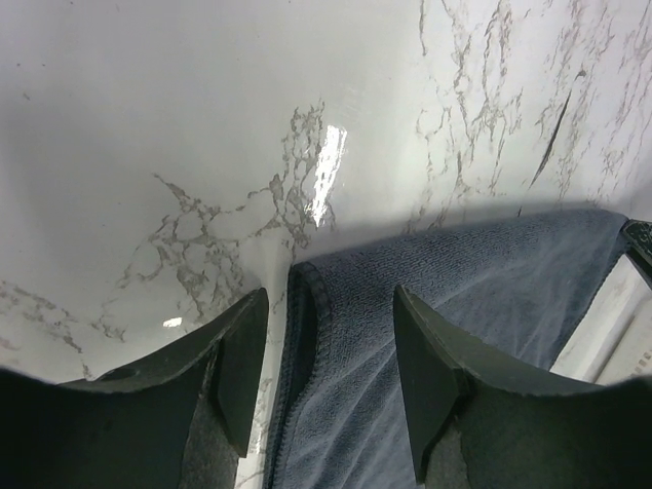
foreground pick, the spot at pixel column 452, row 189 vs the spot at pixel column 300, row 160 ... the spot at pixel column 300, row 160
farther item, the spot at pixel column 268, row 52 vs the spot at pixel column 395, row 69 ... the spot at pixel column 395, row 69
the spot at pixel column 80, row 298-to-spot at pixel column 469, row 163 depth gap ... 6.9 centimetres
spatial distance the spot at pixel column 80, row 136 to the spot at pixel column 452, row 189 ... 14.9 centimetres
the spot at pixel column 80, row 136 z-depth ... 9.9 centimetres
straight-line distance the spot at pixel column 300, row 160 to the spot at pixel column 268, row 52 ... 3.5 centimetres
